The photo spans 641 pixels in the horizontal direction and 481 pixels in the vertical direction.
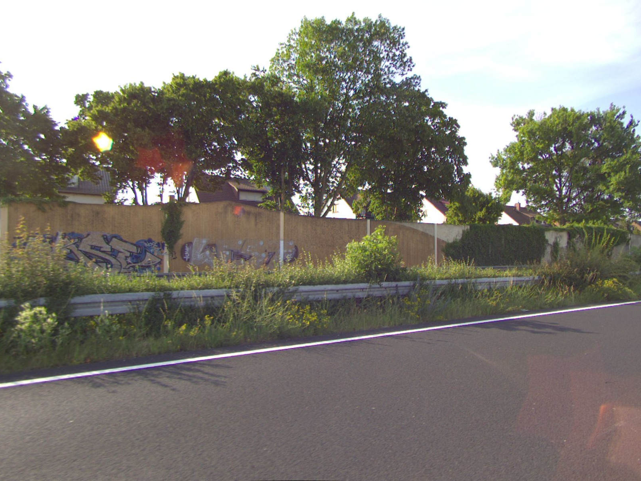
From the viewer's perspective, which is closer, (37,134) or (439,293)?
(439,293)

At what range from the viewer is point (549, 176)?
159 feet

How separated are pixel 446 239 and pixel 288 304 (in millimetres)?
23168

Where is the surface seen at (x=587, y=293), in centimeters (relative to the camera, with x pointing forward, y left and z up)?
(1217, -791, -151)

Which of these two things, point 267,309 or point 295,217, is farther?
point 295,217

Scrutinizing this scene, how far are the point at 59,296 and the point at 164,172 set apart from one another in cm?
1743

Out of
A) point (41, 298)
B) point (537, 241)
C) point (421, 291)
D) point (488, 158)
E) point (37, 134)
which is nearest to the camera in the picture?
point (41, 298)

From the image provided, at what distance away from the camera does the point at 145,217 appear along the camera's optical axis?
17.4 meters

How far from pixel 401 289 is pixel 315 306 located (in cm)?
245

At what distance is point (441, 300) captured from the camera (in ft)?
28.2

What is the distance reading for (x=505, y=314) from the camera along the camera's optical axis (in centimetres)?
850

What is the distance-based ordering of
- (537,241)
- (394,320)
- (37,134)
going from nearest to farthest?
1. (394,320)
2. (37,134)
3. (537,241)

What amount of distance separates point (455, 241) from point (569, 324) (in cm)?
2178

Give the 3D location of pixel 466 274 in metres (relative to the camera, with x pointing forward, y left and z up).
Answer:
(10.39, -3.75, -0.84)

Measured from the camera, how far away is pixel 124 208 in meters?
16.9

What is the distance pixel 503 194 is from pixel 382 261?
44993 millimetres

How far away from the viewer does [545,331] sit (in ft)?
23.3

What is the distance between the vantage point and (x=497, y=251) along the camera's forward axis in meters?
31.8

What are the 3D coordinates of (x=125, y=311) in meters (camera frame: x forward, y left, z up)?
(6.01, 3.05, -1.07)

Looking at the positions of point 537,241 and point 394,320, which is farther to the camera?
point 537,241

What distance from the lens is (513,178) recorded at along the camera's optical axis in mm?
49325

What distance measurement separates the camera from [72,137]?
17.8 meters

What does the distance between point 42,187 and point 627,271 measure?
81.4ft
